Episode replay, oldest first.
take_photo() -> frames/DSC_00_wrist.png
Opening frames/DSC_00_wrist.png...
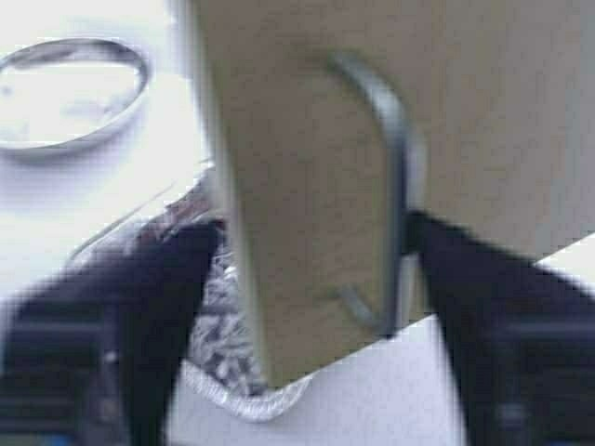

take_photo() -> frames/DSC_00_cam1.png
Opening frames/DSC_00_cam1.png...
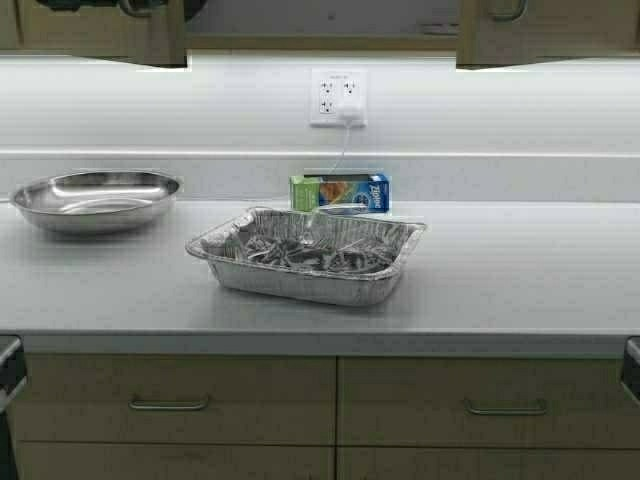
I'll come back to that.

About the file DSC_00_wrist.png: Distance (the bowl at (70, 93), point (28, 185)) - 7 inches
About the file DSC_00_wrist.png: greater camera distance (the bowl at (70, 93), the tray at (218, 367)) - The bowl
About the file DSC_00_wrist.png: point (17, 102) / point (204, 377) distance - 21 inches
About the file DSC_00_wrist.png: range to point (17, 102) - 33 inches
